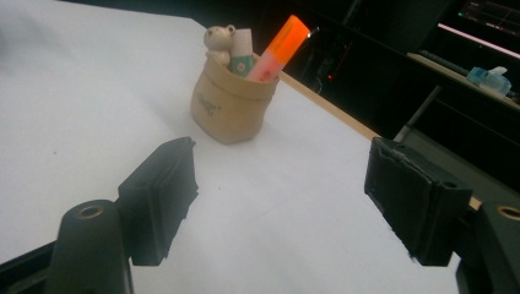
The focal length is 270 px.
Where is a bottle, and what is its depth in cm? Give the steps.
Position in the image: (293, 33)
Opposite edges: (268, 45), (288, 59)
Apparent size = sqrt((288 - 268)**2 + (59 - 45)**2) = 24 px
Actual size ~ 2.3 cm
Depth = focal length * actual size / apparent size = 270 * 2.3 / 24 = 25.9 cm
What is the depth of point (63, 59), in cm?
31.0
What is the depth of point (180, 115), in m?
0.299
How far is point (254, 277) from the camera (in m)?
0.176
